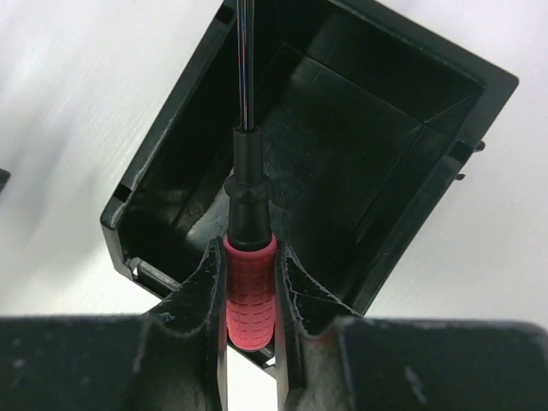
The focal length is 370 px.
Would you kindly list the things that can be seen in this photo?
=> A red-and-black handled tool with a thin shaft, an open black tray, dark gripper fingers, a pale surface and a small dark object at the left edge.
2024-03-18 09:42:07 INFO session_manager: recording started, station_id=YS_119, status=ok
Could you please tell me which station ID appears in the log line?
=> YS_119
How far is the screwdriver @ x=249, y=282 from where the picture was taken? Use a full sentence.
=> Seen from the camera, the screwdriver @ x=249, y=282 lies at a depth of 5.2 inches.
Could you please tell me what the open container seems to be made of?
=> Black plastic
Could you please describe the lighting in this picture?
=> Bright, with soft shadows
how far between the surface at x=449, y=291 and the screwdriver @ x=249, y=282
Use a full sentence.
=> Measured in 3D, the distance from the surface at x=449, y=291 to the screwdriver @ x=249, y=282 is 6.0 inches.
